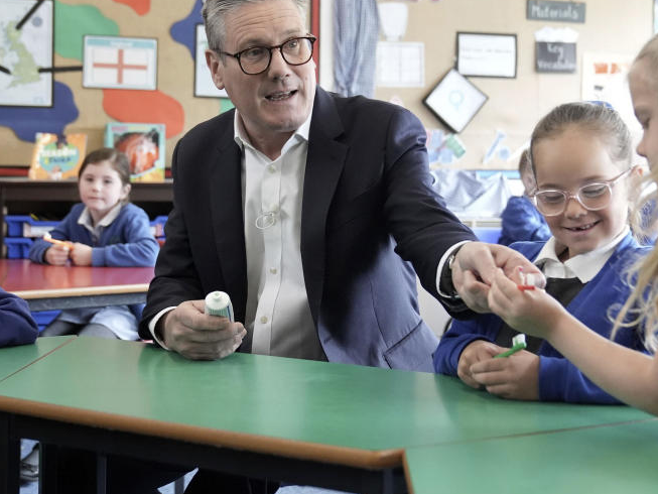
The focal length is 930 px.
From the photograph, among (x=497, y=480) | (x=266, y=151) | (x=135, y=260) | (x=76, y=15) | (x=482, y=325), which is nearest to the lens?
(x=497, y=480)

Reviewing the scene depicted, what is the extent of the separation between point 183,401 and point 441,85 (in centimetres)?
390

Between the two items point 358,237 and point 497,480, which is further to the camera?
point 358,237

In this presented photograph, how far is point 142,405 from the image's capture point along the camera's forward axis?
4.37 ft

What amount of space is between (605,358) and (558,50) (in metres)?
4.26

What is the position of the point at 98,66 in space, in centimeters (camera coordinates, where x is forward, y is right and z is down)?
(470, -116, -91)

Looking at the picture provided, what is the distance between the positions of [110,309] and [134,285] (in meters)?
0.47

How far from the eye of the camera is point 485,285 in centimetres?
148

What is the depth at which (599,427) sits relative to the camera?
1.24 meters

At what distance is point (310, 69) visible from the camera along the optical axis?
194 cm

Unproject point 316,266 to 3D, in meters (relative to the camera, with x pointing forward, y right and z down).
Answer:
(1.88, -0.02, 0.04)

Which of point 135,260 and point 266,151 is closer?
point 266,151

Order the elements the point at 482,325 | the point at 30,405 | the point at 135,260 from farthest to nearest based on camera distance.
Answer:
the point at 135,260 > the point at 482,325 > the point at 30,405

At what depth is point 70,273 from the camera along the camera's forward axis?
3.24m

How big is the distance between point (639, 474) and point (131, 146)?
3958 millimetres

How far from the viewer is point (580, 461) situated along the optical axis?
108 cm

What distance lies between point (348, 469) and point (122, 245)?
2557 millimetres

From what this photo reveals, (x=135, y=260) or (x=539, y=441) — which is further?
(x=135, y=260)

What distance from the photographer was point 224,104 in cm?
483

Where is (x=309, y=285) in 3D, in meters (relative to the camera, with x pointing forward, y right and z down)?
(1.88, -0.04, 0.08)

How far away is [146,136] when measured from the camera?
470 centimetres

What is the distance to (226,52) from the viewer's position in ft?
6.34

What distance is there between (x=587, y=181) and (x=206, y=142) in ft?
2.85
